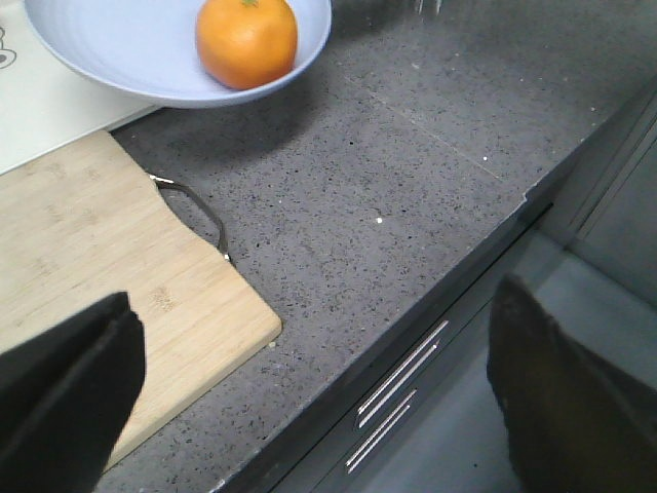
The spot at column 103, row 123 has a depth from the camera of 43 centimetres.
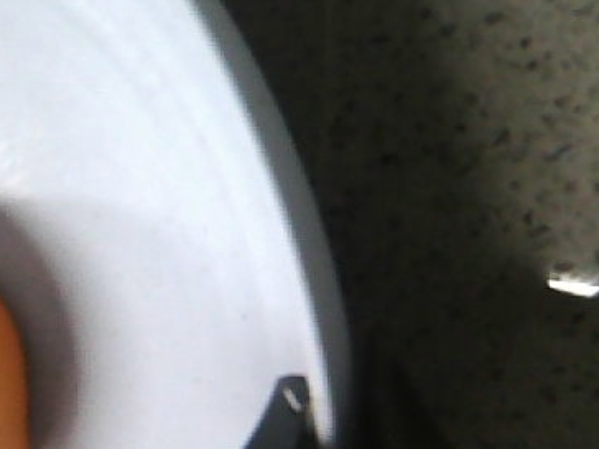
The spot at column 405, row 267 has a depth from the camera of 14 centimetres.
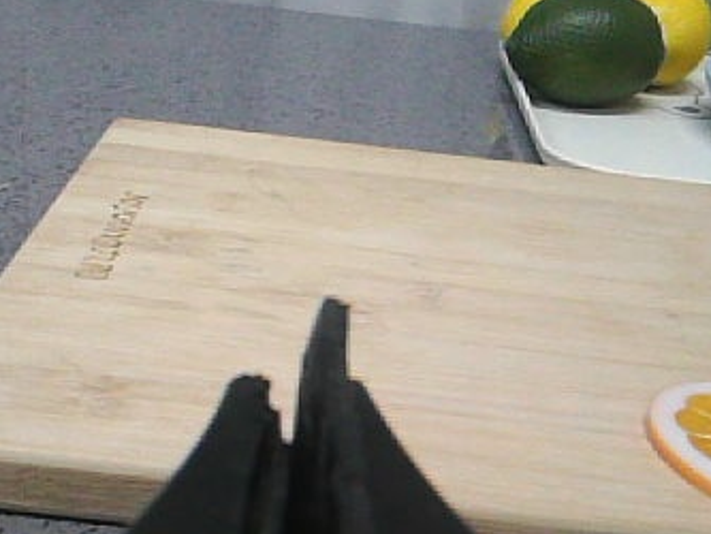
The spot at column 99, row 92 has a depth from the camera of 53 centimetres.
